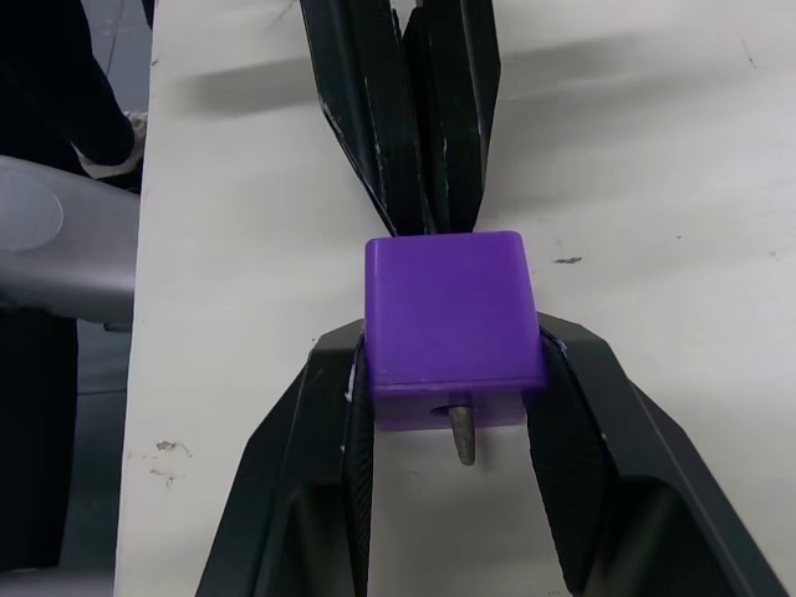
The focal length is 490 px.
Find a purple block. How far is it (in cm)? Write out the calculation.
Position in the image: (452, 317)
Opposite edges: (364, 336), (537, 326)
Size in pixels = sqrt((537 - 364)^2 + (336 - 326)^2) = 173 px
Actual size: about 2.8 cm
Distance from the camera = focal length * actual size / size in pixels = 490 * 2.8 / 173 = 7.9 cm
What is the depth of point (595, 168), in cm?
11.9
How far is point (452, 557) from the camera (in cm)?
8.6
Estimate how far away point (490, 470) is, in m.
0.09
